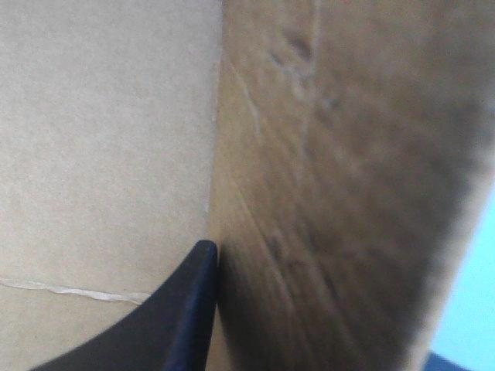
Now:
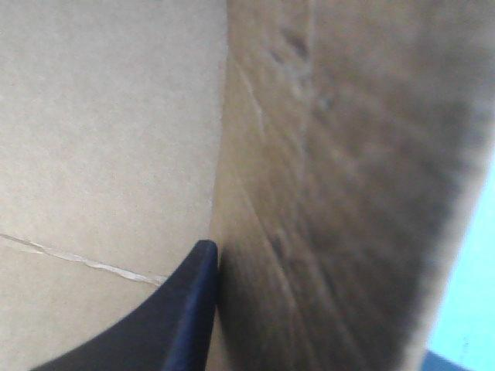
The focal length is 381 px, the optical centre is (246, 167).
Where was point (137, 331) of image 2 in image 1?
on the gripper
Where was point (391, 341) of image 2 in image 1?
on the gripper
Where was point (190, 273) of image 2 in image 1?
on the gripper
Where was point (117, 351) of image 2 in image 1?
on the gripper
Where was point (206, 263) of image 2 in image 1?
on the gripper
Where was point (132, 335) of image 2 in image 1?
on the gripper
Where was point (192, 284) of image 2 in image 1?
on the gripper
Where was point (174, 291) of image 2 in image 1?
on the gripper
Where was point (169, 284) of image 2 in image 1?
on the gripper
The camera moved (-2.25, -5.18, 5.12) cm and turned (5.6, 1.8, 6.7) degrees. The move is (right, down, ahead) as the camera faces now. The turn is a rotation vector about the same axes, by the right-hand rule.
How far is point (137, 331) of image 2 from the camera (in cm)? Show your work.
Match in image 1: it moves with the camera, so can't triangulate
Depth ≈ 7.1 cm
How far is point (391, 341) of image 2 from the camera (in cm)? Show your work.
Match in image 1: it moves with the camera, so can't triangulate
Depth ≈ 6.6 cm
